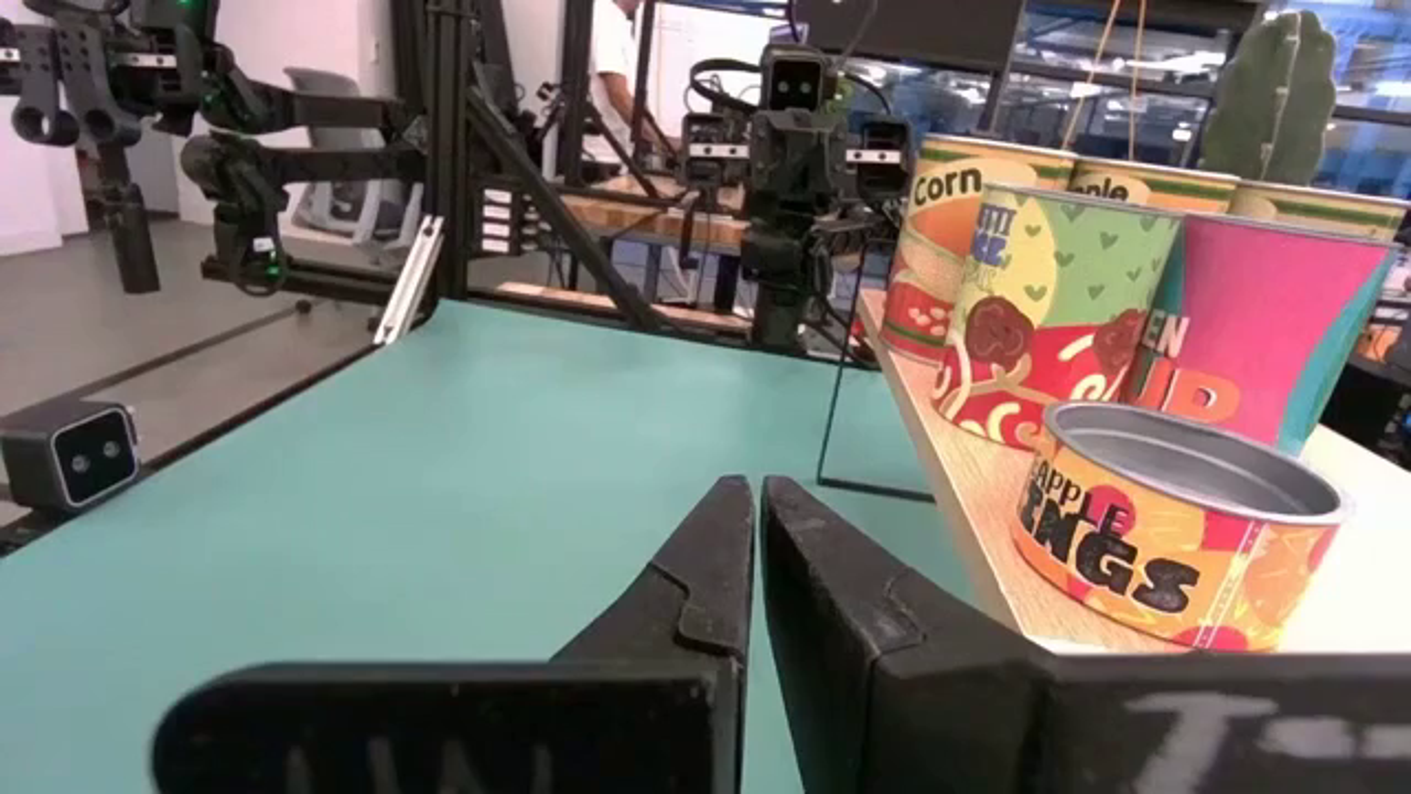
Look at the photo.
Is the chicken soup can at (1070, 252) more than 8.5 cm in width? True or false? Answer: False.
